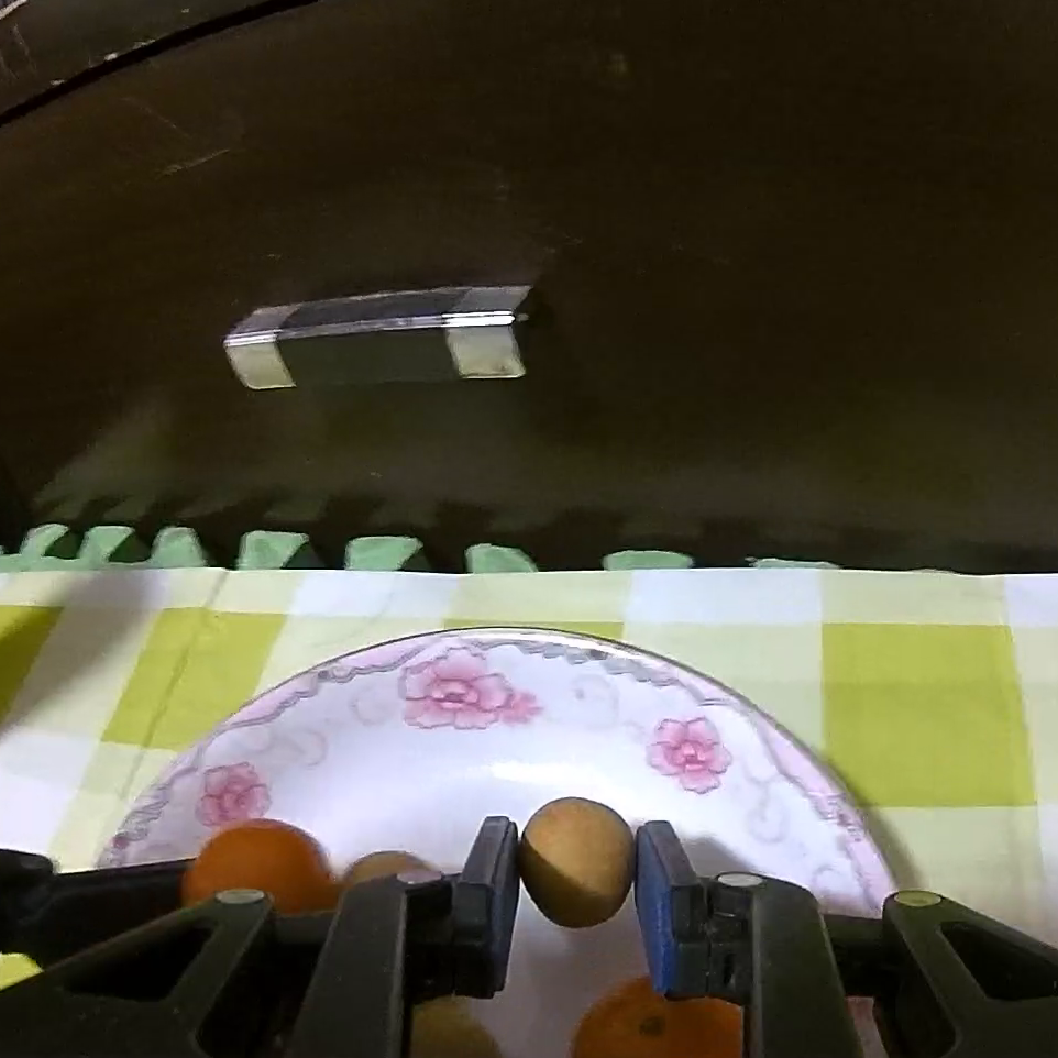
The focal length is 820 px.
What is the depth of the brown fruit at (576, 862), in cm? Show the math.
Actual size ≈ 2.2 cm
Opposite edges: (576, 797), (576, 927)
Size in the image = 927 - 797 = 130 px
Depth = focal length × actual size / size in the image = 820 × 2.2 / 130 = 13.9 cm
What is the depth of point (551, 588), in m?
0.248
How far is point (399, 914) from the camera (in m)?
0.086
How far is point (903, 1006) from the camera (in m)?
0.076
